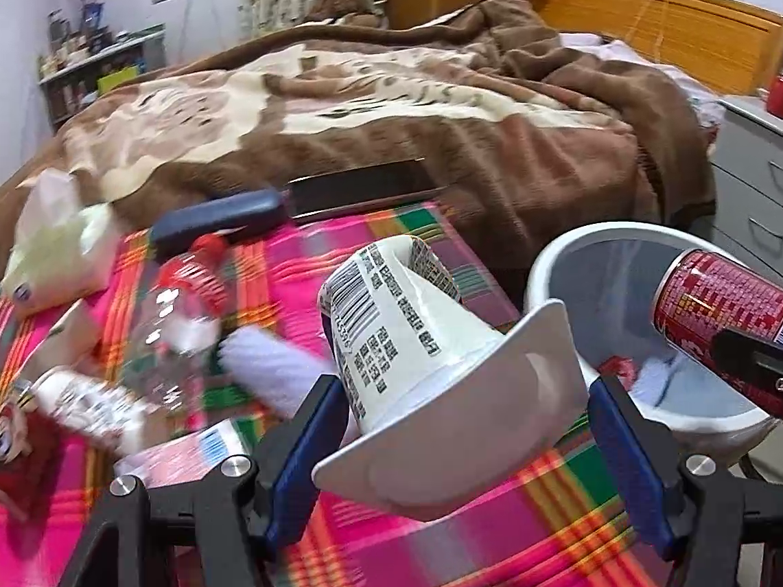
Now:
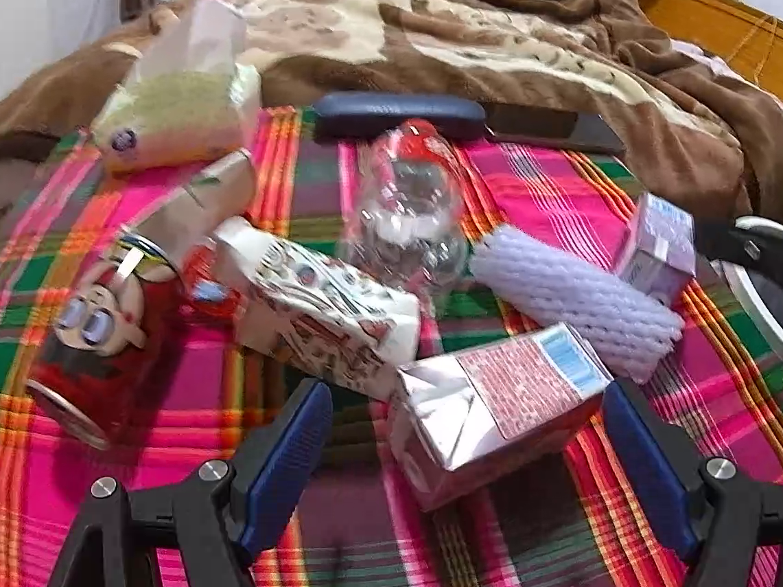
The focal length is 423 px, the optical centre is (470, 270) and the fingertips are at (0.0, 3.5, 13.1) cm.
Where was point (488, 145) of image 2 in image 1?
[289, 230]
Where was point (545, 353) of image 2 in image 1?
[201, 445]
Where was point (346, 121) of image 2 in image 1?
[173, 239]
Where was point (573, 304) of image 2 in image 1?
[282, 391]
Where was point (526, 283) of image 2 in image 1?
[252, 377]
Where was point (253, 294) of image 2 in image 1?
[56, 418]
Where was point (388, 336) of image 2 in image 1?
[122, 438]
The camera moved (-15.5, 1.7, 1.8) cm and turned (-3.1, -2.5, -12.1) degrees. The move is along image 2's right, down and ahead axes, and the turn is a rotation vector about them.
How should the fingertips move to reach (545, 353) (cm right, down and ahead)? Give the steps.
In image 1: (201, 445)
Lens distortion: too large to triangulate
Depth: about 14.3 cm
Right of the camera = (x - centre x) * depth / focal length = (545 - 470) * 14.3 / 423 = 2.5 cm
Down from the camera = (y - centre y) * depth / focal length = (353 - 270) * 14.3 / 423 = 2.8 cm
From the fingertips = (right, down, depth) - fingertips = (2.5, 2.8, 14.3) - (0.0, 3.5, 13.1) = (2.5, -0.7, 1.2) cm
Is that point where the fingertips would close? maybe
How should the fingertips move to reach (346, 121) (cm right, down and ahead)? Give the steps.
In image 1: (173, 239)
Lens distortion: too large to triangulate
Depth: about 31.7 cm
Right of the camera: about -10.1 cm
Down from the camera: about -12.1 cm
From the fingertips = (right, down, depth) - fingertips = (-10.1, -12.1, 31.7) - (0.0, 3.5, 13.1) = (-10.1, -15.6, 18.6) cm
Is that point where the fingertips would close? no
